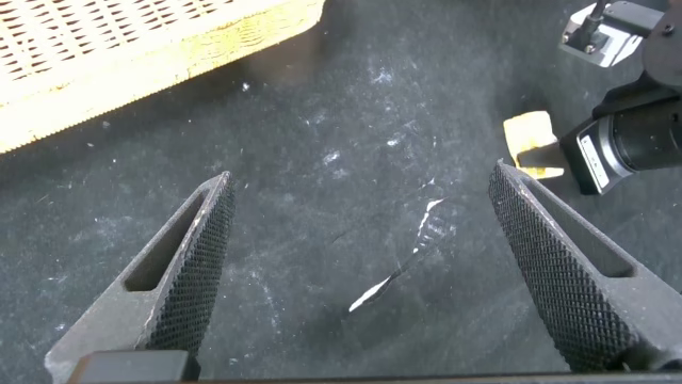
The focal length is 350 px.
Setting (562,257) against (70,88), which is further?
(70,88)

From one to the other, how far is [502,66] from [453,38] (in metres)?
0.07

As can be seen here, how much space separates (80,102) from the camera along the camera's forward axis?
0.21m

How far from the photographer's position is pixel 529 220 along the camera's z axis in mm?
95

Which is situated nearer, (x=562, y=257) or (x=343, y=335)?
(x=562, y=257)

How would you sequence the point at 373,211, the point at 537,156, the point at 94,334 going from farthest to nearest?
1. the point at 537,156
2. the point at 373,211
3. the point at 94,334

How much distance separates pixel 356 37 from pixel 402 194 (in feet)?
0.47

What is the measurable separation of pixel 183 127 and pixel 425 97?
0.693 ft

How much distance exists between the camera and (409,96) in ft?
1.03

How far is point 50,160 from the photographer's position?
0.23 metres

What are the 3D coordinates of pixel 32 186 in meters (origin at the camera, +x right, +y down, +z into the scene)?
(-0.197, -0.003, 0.223)

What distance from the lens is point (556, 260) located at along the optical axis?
0.274ft

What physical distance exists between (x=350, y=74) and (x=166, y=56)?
14.4 cm

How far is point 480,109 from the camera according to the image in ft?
1.12

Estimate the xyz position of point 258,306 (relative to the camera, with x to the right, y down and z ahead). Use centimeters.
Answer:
(-5.6, 8.5, 25.3)

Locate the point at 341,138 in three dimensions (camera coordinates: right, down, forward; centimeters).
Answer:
(0.6, -4.3, 28.5)

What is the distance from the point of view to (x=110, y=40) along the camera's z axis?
0.24m

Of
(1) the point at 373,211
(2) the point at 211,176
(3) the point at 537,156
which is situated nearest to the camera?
(2) the point at 211,176

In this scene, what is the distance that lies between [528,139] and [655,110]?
0.343ft

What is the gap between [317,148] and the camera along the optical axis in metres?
0.28

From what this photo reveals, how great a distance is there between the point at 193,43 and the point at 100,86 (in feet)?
0.20

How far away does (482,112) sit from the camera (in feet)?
1.12

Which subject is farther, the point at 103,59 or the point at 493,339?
the point at 493,339
